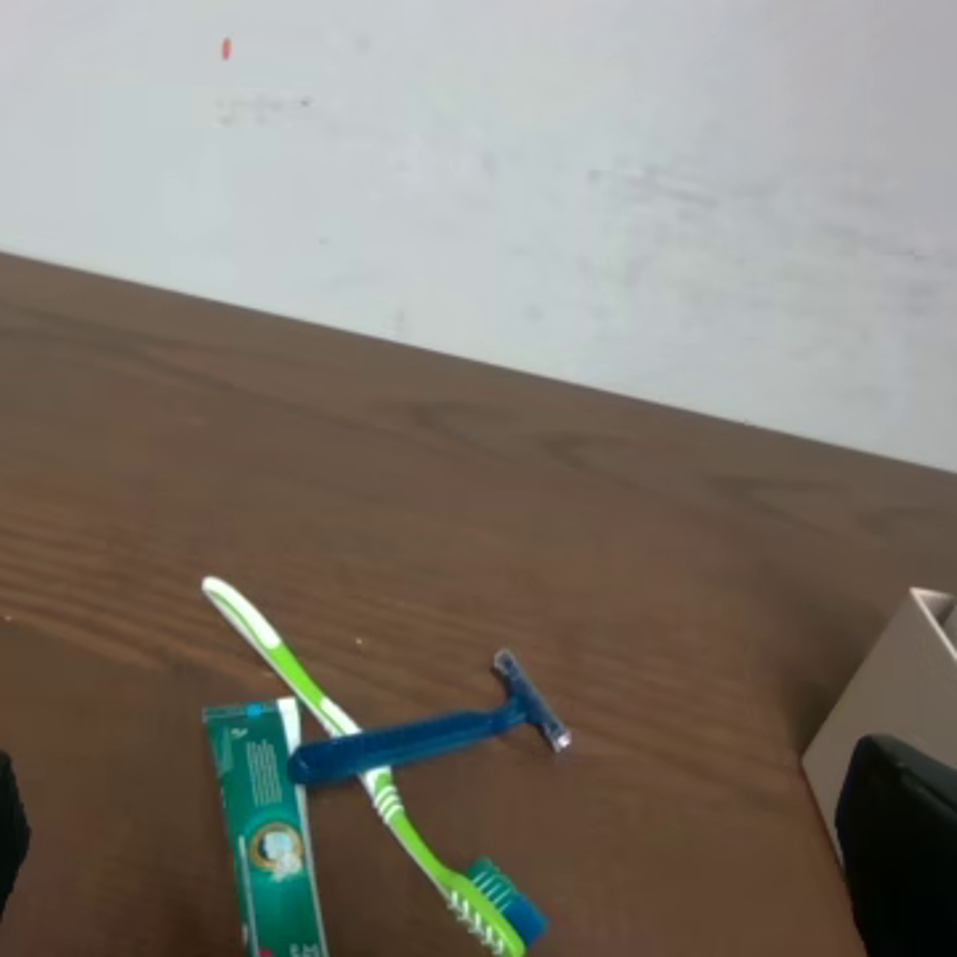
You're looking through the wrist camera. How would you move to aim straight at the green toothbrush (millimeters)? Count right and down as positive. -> 22, 159
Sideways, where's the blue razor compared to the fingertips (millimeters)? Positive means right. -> -24
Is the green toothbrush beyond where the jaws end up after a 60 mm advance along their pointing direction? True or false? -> True.
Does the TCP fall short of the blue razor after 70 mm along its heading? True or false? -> True.
